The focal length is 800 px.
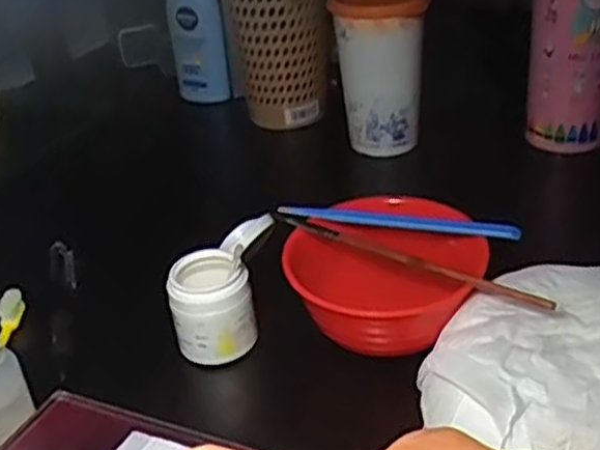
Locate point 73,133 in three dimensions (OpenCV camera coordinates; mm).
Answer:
(-220, -89, 784)

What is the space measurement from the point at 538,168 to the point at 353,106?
160 mm

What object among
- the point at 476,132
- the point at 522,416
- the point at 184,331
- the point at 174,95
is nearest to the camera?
the point at 522,416

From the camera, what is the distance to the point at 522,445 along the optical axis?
0.348 metres

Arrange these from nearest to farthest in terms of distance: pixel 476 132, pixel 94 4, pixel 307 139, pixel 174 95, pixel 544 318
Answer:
pixel 544 318 < pixel 476 132 < pixel 307 139 < pixel 174 95 < pixel 94 4

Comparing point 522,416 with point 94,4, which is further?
point 94,4

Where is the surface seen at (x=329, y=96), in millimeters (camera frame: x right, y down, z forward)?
(26, -113, 699)

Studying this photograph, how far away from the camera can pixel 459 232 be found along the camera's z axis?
44.3 cm

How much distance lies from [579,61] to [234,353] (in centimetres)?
34.3

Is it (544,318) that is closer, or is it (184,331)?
(544,318)

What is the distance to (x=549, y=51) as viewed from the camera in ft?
1.937

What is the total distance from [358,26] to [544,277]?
25.4 centimetres

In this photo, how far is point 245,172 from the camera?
28.25 inches

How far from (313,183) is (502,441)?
0.378 metres

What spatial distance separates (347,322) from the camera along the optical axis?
415 mm

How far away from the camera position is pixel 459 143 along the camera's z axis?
65.2cm

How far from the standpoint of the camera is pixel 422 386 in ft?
1.298

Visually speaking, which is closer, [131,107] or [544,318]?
[544,318]

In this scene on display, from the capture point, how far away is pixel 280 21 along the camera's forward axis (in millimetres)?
650

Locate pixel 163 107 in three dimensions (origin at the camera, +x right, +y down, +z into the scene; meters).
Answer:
(-0.136, -0.118, 0.800)

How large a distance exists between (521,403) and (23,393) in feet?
0.825

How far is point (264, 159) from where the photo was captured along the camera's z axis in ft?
2.367

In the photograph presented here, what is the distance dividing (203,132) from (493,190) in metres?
0.276
